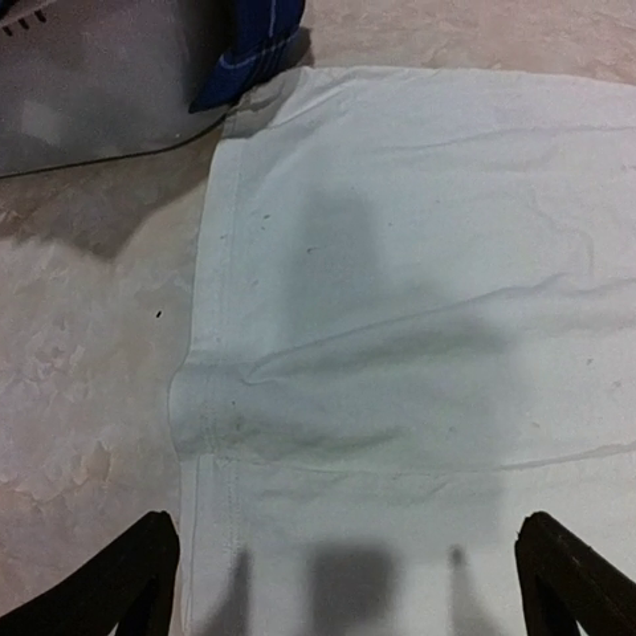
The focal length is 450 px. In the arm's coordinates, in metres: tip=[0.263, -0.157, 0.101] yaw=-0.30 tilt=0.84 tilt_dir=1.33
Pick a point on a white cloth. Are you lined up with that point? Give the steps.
White cloth: at (482, 310)
Where the gripper would land if lowered straight down: (361, 519)
Gap right in the picture ≈ 0.062 m
Gap up in the picture ≈ 0.098 m
Picture right, in the arm's axes = (cos(yaw), sin(yaw)) = (cos(-0.30), sin(-0.30)) = (0.955, -0.296)
Picture up, in the arm's axes = (-sin(yaw), cos(yaw)) = (0.296, 0.955)
Move = gap right * picture right + gap up * picture up = 0.062 * (0.955, -0.296) + 0.098 * (0.296, 0.955) = (0.088, 0.075) m
Target = tip + move = (0.263, -0.157) + (0.088, 0.075) = (0.351, -0.082) m
Distance to move = sqrt(0.088^2 + 0.075^2) = 0.116 m
Lined up (within 0.02 m)? 0.116 >= 0.02, so no
